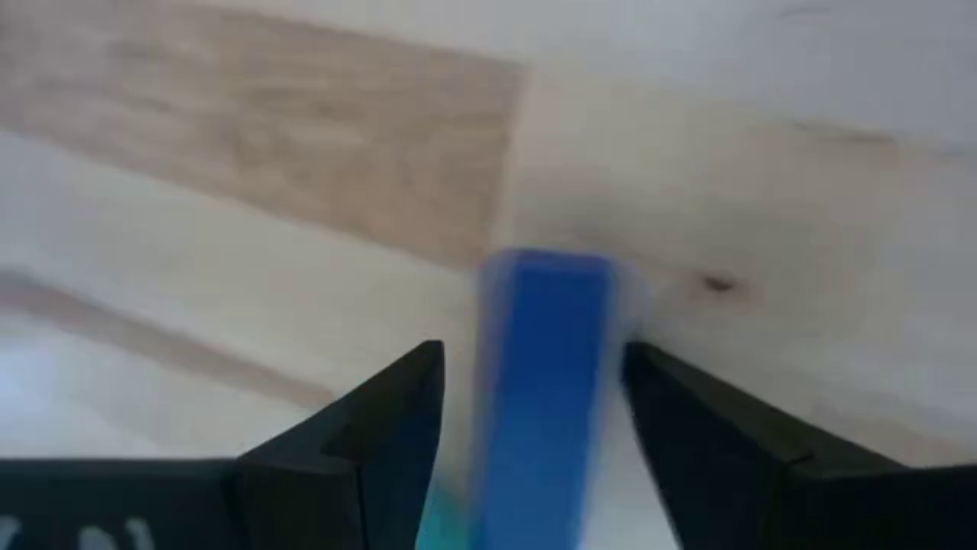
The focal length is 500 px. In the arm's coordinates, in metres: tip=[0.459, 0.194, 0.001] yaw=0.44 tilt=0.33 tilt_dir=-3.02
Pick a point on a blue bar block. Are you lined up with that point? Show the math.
Blue bar block: at (551, 291)
Spot straight below the gripper: (544, 363)
Gap right in the picture: about 0.002 m
Gap up in the picture: about 0.019 m
Picture right, in the arm's axes = (cos(yaw), sin(yaw)) = (cos(0.44), sin(0.44)) = (0.905, 0.426)
Picture up, in the arm's axes = (-sin(yaw), cos(yaw)) = (-0.426, 0.905)
Move = gap right * picture right + gap up * picture up = 0.002 * (0.905, 0.426) + 0.019 * (-0.426, 0.905) = (-0.006, 0.018) m
Goal = tip + move = (0.459, 0.194) + (-0.006, 0.018) = (0.453, 0.212) m
Length of the move = sqrt((-0.006)^2 + 0.018^2) = 0.019 m
Lined up (within 0.02 m)? 0.019 < 0.02, so yes
